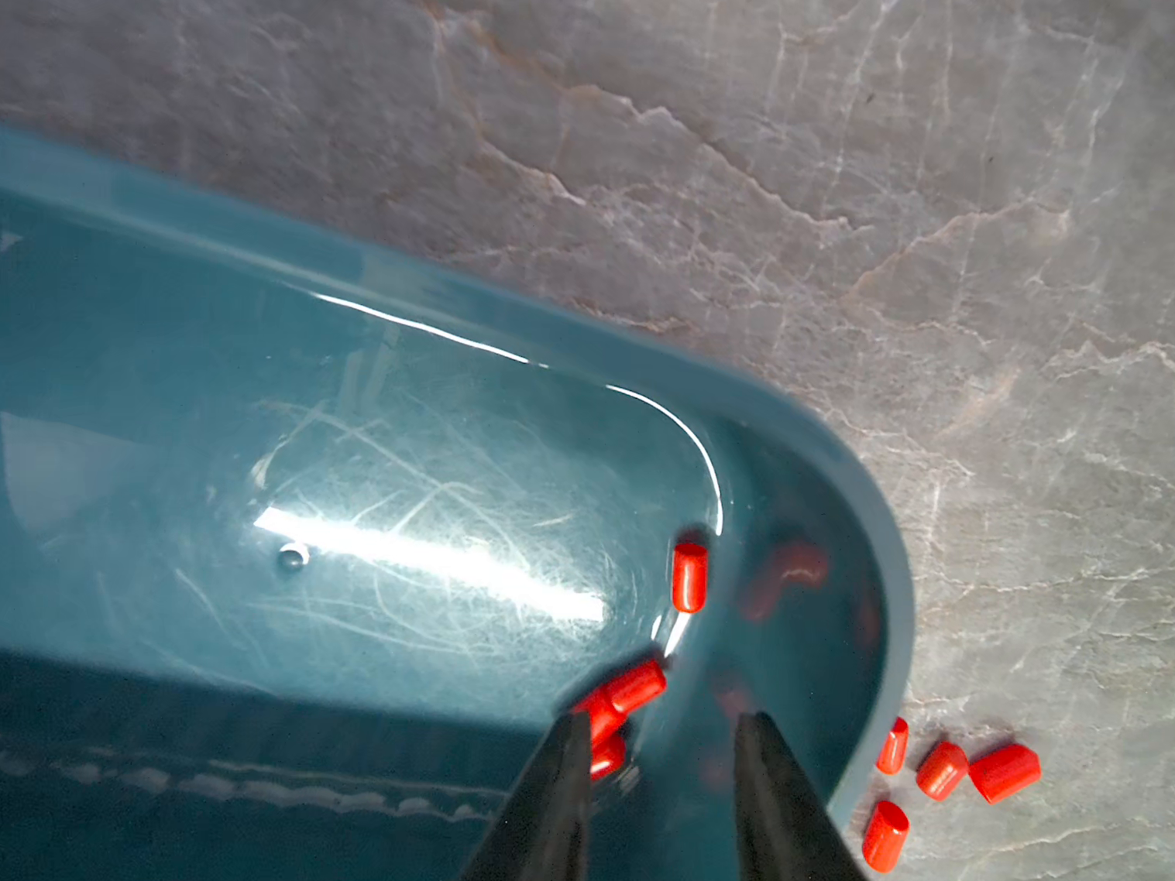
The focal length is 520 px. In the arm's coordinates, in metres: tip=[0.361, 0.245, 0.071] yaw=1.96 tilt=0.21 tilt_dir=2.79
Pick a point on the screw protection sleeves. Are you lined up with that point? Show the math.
Screw protection sleeves: pixel (688, 575)
Where the gripper would land: (632, 581)
Offset right in the image ~ 0.015 m
Offset up in the image ~ 0.003 m
Image right, in the arm's axes = (cos(yaw), sin(yaw)) = (cos(1.96), sin(1.96)) = (-0.379, 0.925)
Image up, in the arm's axes = (-sin(yaw), cos(yaw)) = (-0.925, -0.379)
Move = offset right * image right + offset up * image up = 0.015 * (-0.379, 0.925) + 0.003 * (-0.925, -0.379) = (-0.008, 0.013) m
Goal = tip + move = (0.361, 0.245) + (-0.008, 0.013) = (0.353, 0.258) m
Length of the move = sqrt((-0.008)**2 + 0.013**2) = 0.015 m
Lined up (within 0.02 m)? 0.015 < 0.02, so yes
